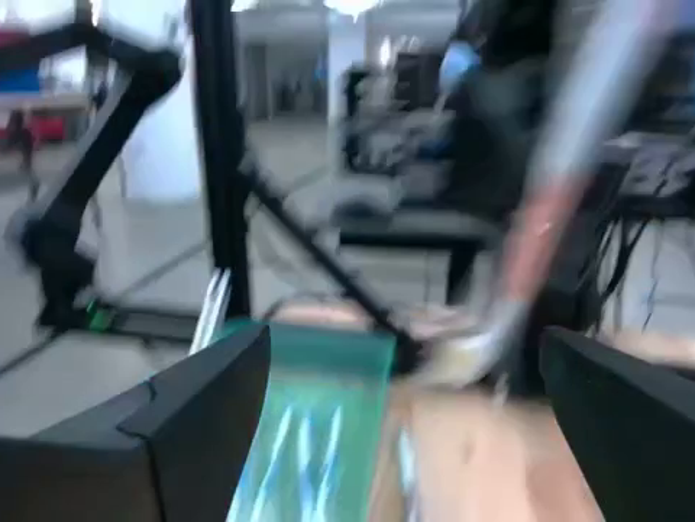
I need the actual distance from point (201, 138) to point (356, 495), not the on-screen one. (in mm) -> Roughly 363 mm in a straight line.
So how far is point (235, 224) from point (70, 329) in mm? -> Estimated: 283 mm.
From the camera, how far is point (70, 329) in mm? -> 609 mm.
What distance separates point (235, 224) from the camera in mm? -> About 512 mm.
Along the viewing direction, how far away is point (201, 138) in mm? -> Estimated at 479 mm.
Point (356, 495) or point (148, 280), farther from camera? -> Point (148, 280) sits farther back.
